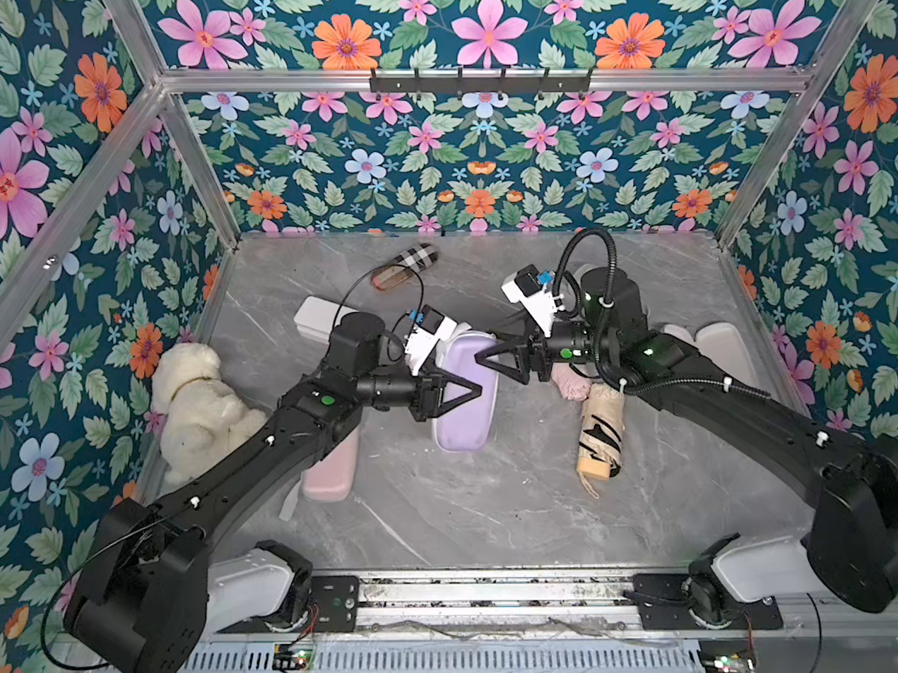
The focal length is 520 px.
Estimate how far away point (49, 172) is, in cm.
72.7
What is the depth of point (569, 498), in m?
0.85
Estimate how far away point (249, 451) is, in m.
0.52
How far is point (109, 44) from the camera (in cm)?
84.4
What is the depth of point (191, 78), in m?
0.95
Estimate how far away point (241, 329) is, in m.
1.08
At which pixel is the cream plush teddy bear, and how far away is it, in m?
(205, 423), 0.827 m
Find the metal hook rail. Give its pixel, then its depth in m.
(415, 85), 0.936 m
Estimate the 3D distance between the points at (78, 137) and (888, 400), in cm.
132.8
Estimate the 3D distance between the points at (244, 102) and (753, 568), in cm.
108.4
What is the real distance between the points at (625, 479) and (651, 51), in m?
0.75
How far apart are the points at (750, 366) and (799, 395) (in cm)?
16.0
